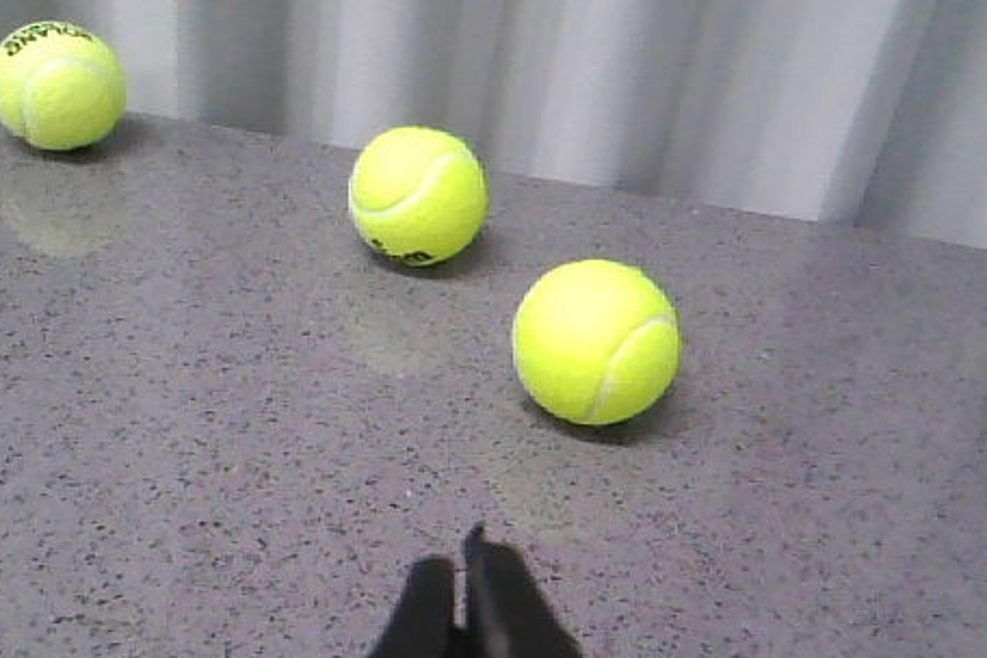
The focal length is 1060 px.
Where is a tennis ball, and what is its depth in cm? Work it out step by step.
Location: (57, 83)
Opposite edges: (55, 22), (55, 150)
Apparent size = 150 - 22 = 128 px
Real size: about 6.5 cm
Depth = focal length * real size / apparent size = 1060 * 6.5 / 128 = 53.8 cm
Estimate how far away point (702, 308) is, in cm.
53.7
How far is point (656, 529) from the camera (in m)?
0.389
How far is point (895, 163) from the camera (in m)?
0.666
